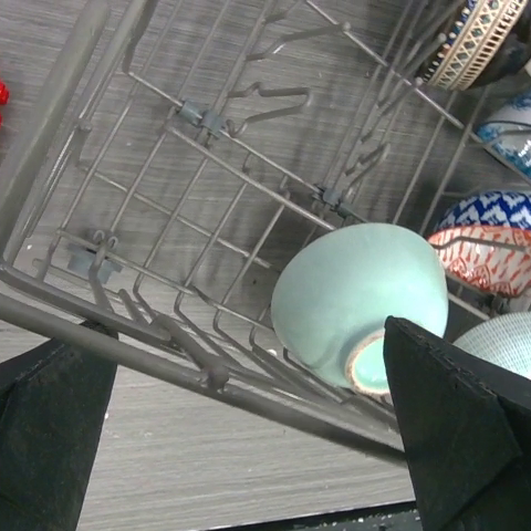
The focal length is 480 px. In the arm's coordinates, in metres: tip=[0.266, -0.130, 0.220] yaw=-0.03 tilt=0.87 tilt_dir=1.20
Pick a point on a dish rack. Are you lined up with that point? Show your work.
Dish rack: pixel (142, 242)
Spot straight below the gripper: (147, 276)
Offset right in the picture ≈ -0.003 m
Offset up in the picture ≈ 0.024 m
Picture right, in the arm's axes = (cos(yaw), sin(yaw)) = (cos(-0.03), sin(-0.03)) = (1.000, -0.030)
Picture up, in the arm's axes = (-sin(yaw), cos(yaw)) = (0.030, 1.000)
Move = offset right × picture right + offset up × picture up = -0.003 × (1.000, -0.030) + 0.024 × (0.030, 1.000) = (-0.002, 0.024) m
New position = tip + move = (0.266, -0.130) + (-0.002, 0.024) = (0.264, -0.106) m
Length of the move = √((-0.002)² + 0.024²) = 0.024 m
Lined up (within 0.02 m)? 0.024 ≥ 0.02, so no
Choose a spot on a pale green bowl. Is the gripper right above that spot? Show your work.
Pale green bowl: pixel (363, 277)
Spot straight below the gripper: (147, 276)
Offset right in the picture ≈ 0.104 m
Offset up in the picture ≈ 0.005 m
Picture right, in the arm's axes = (cos(yaw), sin(yaw)) = (cos(-0.03), sin(-0.03)) = (1.000, -0.030)
Picture up, in the arm's axes = (-sin(yaw), cos(yaw)) = (0.030, 1.000)
Move = offset right × picture right + offset up × picture up = 0.104 × (1.000, -0.030) + 0.005 × (0.030, 1.000) = (0.104, 0.002) m
New position = tip + move = (0.266, -0.130) + (0.104, 0.002) = (0.370, -0.128) m
Length of the move = √(0.104² + 0.002²) = 0.104 m
Lined up (within 0.02 m)? 0.104 ≥ 0.02, so no
